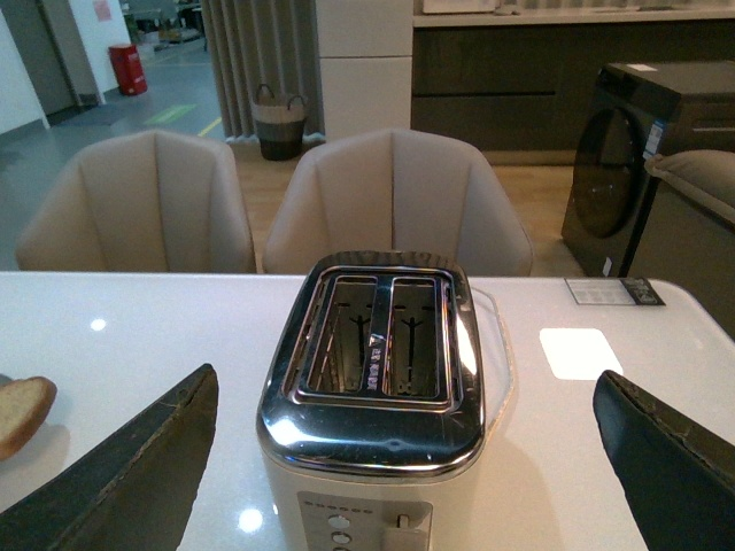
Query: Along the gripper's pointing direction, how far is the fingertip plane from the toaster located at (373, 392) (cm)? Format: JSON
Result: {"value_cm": 15.2}
